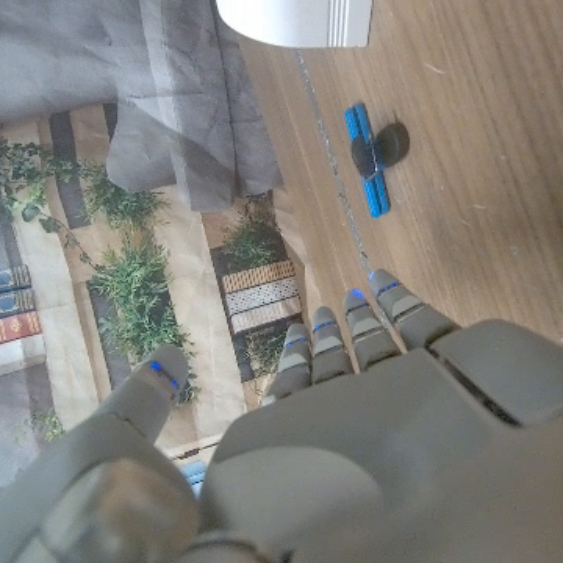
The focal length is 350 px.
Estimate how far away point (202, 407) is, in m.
0.548
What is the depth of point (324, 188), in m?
0.404
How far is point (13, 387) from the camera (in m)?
0.494
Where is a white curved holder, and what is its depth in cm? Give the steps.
Location: (307, 24)
Edge pixels: (229, 24), (368, 24)
Apparent size = 368 − 229 = 139 px
Actual size ≈ 8.4 cm
Depth = focal length × actual size ÷ apparent size = 350 × 8.4 ÷ 139 = 21.2 cm
